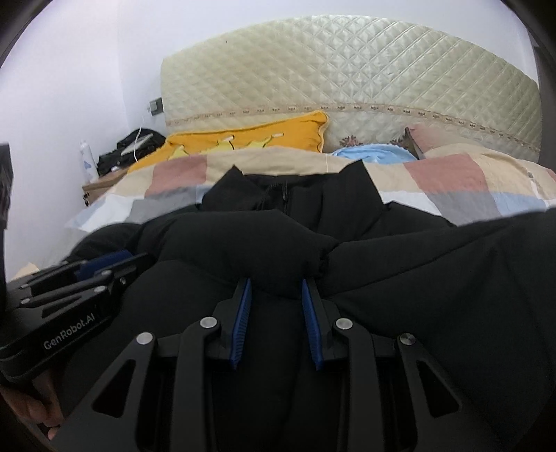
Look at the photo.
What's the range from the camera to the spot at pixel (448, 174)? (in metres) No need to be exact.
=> 0.34 m or so.
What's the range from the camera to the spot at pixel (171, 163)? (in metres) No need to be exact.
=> 0.48 m or so.
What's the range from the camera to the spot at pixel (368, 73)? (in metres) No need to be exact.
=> 0.50 m or so.
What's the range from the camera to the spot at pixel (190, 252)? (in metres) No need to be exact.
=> 0.13 m or so.
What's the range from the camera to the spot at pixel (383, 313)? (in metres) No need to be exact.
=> 0.09 m or so.
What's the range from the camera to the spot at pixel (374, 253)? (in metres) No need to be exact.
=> 0.12 m or so.
